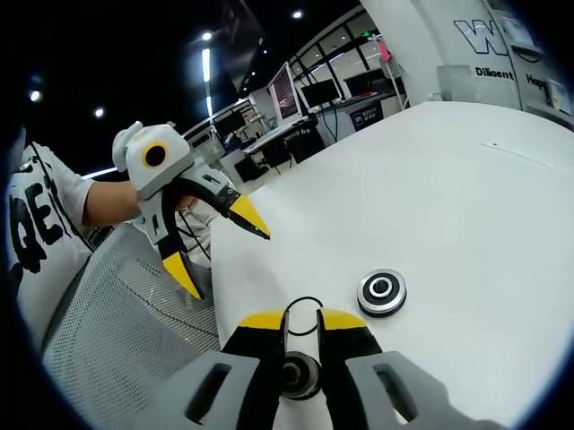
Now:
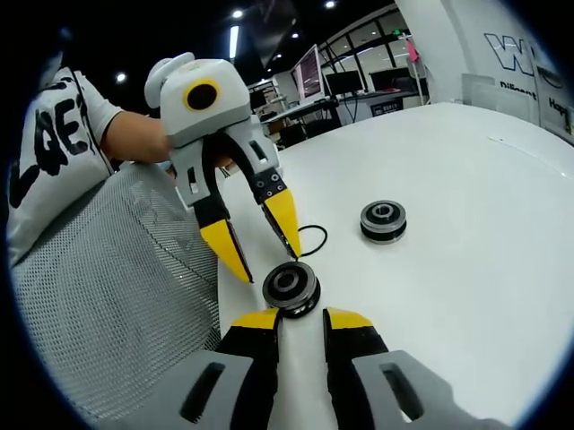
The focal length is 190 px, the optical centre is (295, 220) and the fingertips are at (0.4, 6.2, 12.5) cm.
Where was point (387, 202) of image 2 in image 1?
[383, 271]
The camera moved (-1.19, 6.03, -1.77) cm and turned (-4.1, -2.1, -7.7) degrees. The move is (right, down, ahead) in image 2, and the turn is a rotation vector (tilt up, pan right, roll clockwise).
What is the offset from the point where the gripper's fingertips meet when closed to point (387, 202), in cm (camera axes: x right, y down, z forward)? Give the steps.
In image 1: (383, 271)
Lens distortion: too large to triangulate
Estimated depth ≈ 16.4 cm
Right of the camera ≈ 8.6 cm
Down from the camera ≈ -1.7 cm
From the fingertips = (right, down, depth) − fingertips = (8.6, -1.7, 16.4) − (0.4, 6.2, 12.5) = (8.2, -7.9, 3.9) cm
Between the fingers? no
